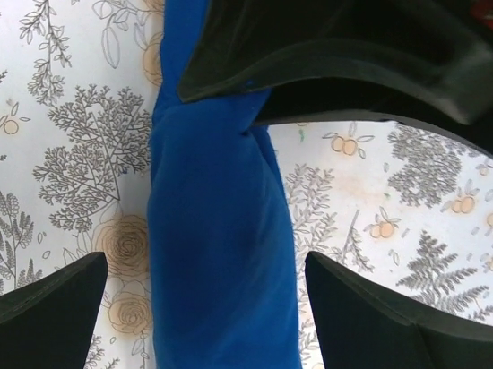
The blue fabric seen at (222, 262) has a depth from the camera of 0.150 metres.
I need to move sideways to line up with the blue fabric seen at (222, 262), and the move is 0.008 metres right.
